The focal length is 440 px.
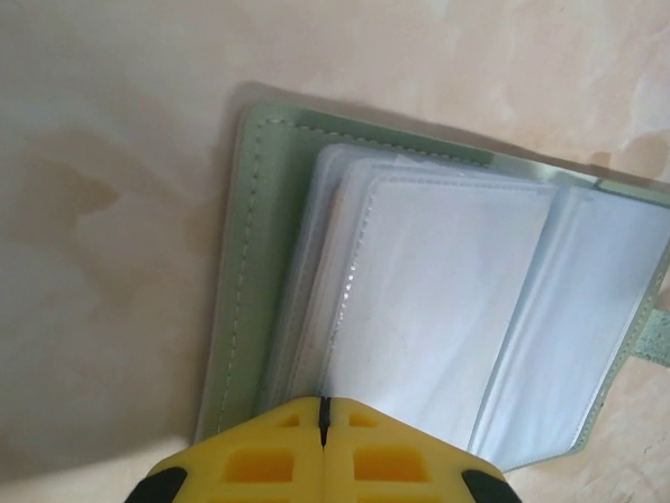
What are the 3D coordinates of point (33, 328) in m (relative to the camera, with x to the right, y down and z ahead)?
(-0.050, 0.013, 0.070)

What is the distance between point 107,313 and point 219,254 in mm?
22

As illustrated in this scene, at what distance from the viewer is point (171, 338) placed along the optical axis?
83 mm

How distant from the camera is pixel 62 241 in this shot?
6.8cm

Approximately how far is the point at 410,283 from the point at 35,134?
68 millimetres

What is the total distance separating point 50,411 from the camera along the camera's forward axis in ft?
0.250

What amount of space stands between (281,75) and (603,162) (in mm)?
101

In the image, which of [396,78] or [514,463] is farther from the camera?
[514,463]

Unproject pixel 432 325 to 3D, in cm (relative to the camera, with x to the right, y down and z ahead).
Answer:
(2.1, 1.6, 9.7)

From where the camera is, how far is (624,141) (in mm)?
130

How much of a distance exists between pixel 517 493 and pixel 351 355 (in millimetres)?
140

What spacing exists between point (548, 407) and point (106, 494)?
131 mm

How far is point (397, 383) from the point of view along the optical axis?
97mm

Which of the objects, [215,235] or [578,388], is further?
[578,388]

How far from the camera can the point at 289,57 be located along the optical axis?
0.249ft

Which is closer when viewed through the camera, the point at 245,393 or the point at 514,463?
the point at 245,393

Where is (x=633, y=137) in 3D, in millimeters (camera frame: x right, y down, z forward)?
(87, -33, 131)

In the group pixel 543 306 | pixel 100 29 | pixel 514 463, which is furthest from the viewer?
pixel 514 463

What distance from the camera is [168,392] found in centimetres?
8.6

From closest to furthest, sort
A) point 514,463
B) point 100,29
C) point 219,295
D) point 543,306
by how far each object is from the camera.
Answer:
point 100,29, point 219,295, point 543,306, point 514,463

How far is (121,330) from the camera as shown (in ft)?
0.254

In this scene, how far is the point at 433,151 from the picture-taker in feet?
0.317

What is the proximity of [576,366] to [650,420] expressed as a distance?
119mm
